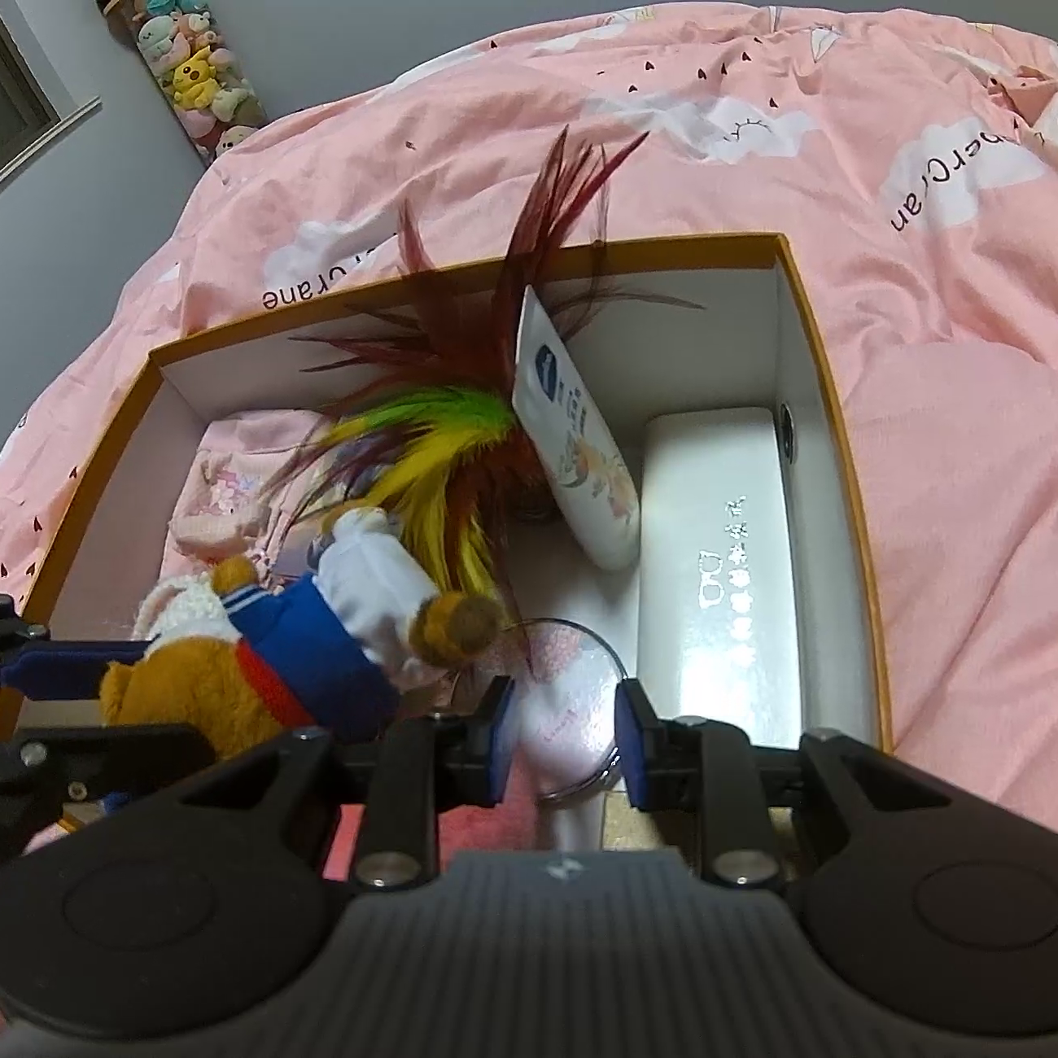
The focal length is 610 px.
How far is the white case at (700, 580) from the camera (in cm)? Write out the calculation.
Actual size ≈ 5.6 cm
Endpoints: (639, 583), (793, 576)
Size in pixels = √((793 - 639)² + (583 - 576)²) = 154 px
Distance from the camera = focal length · actual size / size in pixels = 610 · 5.6 / 154 = 22.2 cm
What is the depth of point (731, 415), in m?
0.24
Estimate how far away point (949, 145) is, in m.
0.29
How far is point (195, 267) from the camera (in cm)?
42.2
